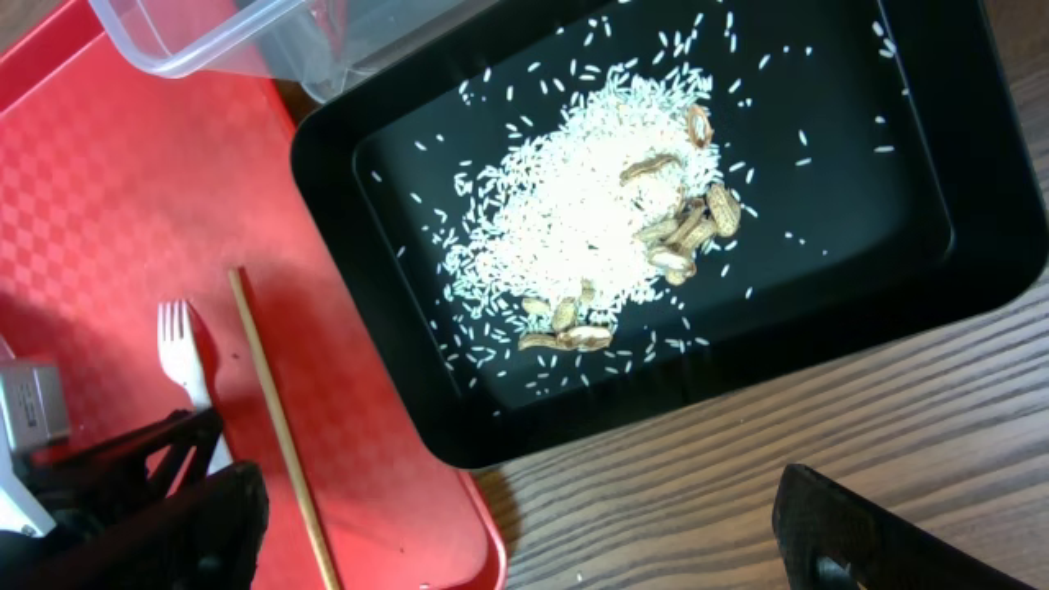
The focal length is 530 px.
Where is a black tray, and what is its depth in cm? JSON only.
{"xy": [915, 218], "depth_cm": 23.2}
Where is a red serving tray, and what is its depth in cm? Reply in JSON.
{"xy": [151, 202], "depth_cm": 31.4}
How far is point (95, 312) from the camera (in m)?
0.342
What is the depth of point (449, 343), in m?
0.293
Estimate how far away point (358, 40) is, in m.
0.248
